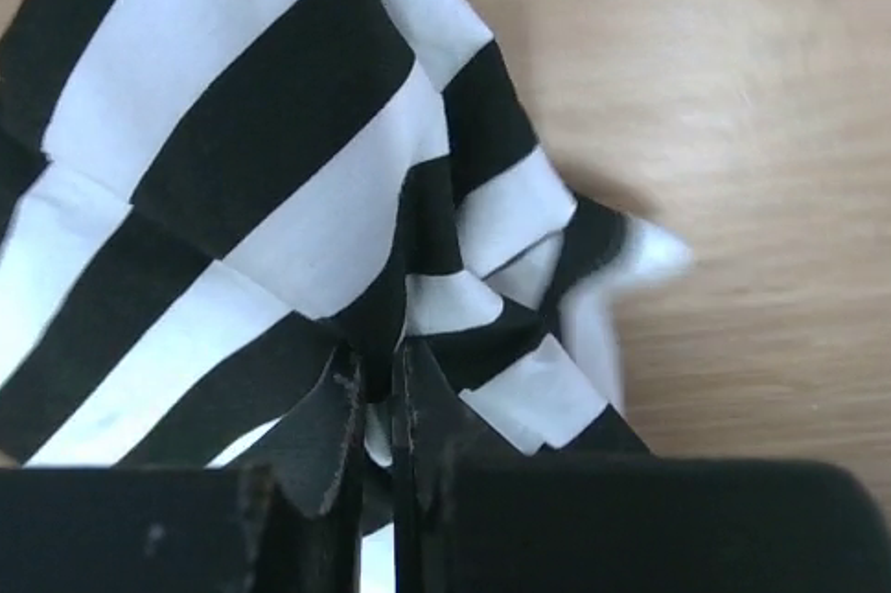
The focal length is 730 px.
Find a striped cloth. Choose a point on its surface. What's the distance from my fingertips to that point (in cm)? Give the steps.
Where the fingertips would meet: at (384, 348), depth ≈ 14.9 cm
Striped cloth: at (234, 164), depth ≈ 15.2 cm
Ahead = object depth − fingertip depth = 15.2 − 14.9 = 0.3 cm
Right of the fingertips ≈ -3.2 cm
Down from the fingertips ≈ -3.8 cm
Total distance = √(ahead² + right² + down²) = √(0.3² + (-3.2)² + (-3.8)²) = 5.0 cm
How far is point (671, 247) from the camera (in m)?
0.19
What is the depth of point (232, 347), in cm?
18.4
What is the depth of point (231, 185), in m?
0.15
